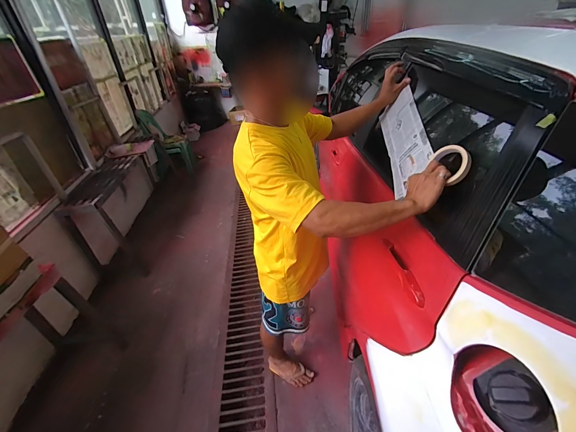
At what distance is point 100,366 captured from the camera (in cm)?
153.1

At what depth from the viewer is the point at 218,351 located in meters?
1.559

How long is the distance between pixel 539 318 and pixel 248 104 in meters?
0.785

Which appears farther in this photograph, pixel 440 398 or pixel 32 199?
pixel 32 199

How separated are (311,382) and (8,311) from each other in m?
1.376

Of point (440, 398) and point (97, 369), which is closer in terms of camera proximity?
point (440, 398)

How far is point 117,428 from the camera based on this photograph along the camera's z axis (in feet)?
4.429

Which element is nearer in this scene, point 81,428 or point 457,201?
point 457,201

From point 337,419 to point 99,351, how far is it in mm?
1418

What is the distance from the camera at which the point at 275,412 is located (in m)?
1.298

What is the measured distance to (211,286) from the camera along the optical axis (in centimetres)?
197.9

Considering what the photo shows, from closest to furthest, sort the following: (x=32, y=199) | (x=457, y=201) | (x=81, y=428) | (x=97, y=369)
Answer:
(x=457, y=201) → (x=81, y=428) → (x=97, y=369) → (x=32, y=199)

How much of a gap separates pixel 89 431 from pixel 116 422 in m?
0.124

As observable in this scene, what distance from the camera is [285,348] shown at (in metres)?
1.517

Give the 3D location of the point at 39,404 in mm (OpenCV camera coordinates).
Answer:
(-1347, 1023, 1440)

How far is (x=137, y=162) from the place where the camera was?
2.394m

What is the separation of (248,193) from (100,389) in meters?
1.515

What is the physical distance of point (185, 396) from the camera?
1.419m

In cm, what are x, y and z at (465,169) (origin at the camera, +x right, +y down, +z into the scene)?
(40.7, -10.8, 60.9)

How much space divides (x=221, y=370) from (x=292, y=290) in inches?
32.21

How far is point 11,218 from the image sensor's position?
1612mm

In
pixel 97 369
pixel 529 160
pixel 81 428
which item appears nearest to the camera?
pixel 529 160

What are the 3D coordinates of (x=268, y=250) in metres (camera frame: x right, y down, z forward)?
(-0.074, 0.129, 0.992)
